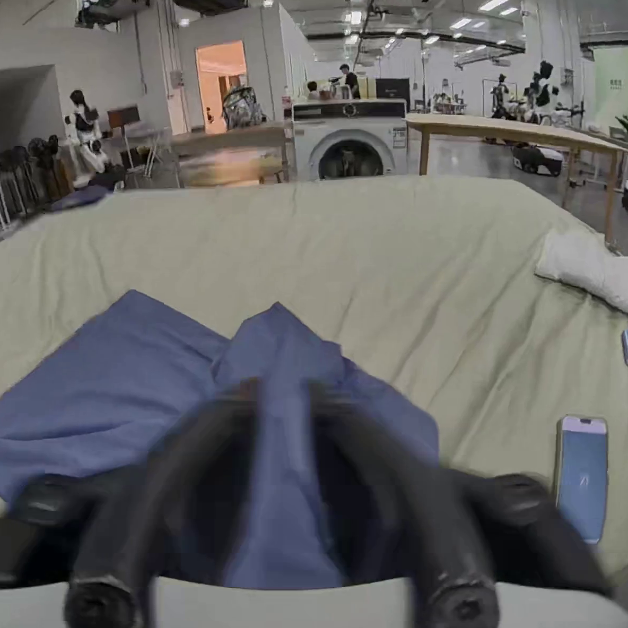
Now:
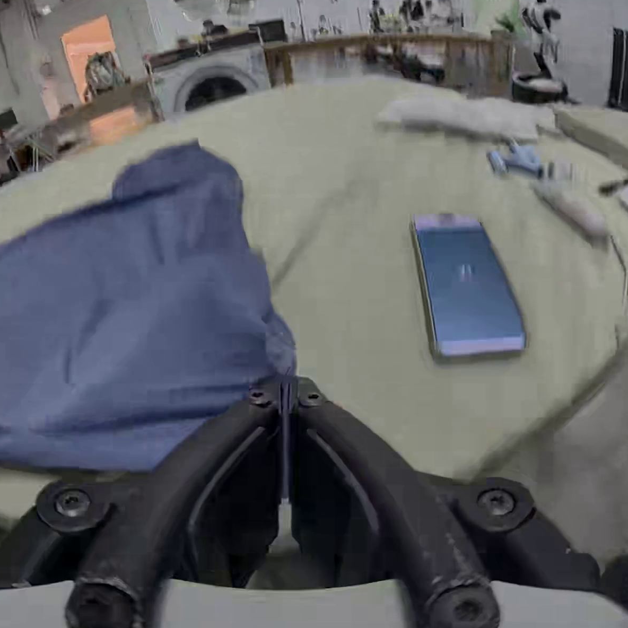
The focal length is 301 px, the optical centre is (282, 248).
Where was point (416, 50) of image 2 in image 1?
[539, 143]
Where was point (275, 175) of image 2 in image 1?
[446, 323]
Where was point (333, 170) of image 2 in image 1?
[500, 333]
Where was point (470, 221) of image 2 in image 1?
[600, 426]
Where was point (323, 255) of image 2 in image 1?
[489, 442]
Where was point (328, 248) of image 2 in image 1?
[494, 435]
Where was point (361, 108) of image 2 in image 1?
[515, 240]
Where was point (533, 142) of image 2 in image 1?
out of view
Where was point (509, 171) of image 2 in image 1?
out of view
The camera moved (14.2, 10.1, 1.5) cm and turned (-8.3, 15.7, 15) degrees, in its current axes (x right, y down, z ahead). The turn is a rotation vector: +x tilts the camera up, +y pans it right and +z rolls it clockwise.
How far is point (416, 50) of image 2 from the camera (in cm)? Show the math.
Match in image 1: (539, 143)
Lens distortion: too large to triangulate
Depth by eye ~ 347.6 cm
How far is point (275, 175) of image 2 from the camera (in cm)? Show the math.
Match in image 1: (446, 323)
Lens distortion: too large to triangulate
Depth by eye ~ 41.8 cm
